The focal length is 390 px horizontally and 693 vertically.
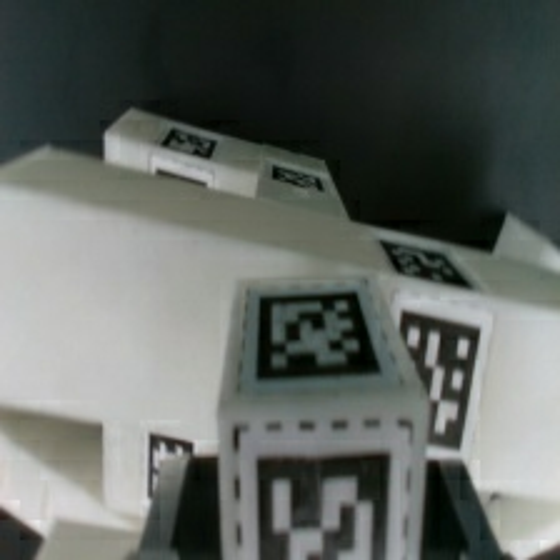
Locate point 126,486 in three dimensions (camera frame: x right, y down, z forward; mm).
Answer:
(-72, 54, 182)

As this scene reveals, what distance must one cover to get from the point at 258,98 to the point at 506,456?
0.130 metres

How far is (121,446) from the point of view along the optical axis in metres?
0.180

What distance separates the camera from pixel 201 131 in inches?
7.19

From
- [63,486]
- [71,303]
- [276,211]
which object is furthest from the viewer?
[63,486]

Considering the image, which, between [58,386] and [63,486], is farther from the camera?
[63,486]

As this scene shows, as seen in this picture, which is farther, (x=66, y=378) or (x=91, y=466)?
(x=91, y=466)

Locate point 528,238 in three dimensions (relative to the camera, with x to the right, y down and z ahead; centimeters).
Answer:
(11.2, -0.9, 18.1)

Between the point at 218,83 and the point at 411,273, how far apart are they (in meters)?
0.115

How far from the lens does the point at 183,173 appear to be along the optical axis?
158mm

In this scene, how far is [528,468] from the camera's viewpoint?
106mm

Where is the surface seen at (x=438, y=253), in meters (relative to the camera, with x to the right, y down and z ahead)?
(0.042, -0.003, 0.107)

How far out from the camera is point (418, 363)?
10.1 cm

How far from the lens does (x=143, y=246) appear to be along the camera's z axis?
3.65 inches

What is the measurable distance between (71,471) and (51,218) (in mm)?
114

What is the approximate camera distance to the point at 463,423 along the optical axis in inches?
4.07

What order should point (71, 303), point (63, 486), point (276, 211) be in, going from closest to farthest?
1. point (71, 303)
2. point (276, 211)
3. point (63, 486)

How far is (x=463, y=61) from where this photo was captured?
18.3 centimetres

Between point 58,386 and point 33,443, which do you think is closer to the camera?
point 58,386

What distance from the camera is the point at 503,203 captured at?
19.5cm

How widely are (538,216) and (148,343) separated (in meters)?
0.189

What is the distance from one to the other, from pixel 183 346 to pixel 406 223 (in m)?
0.133
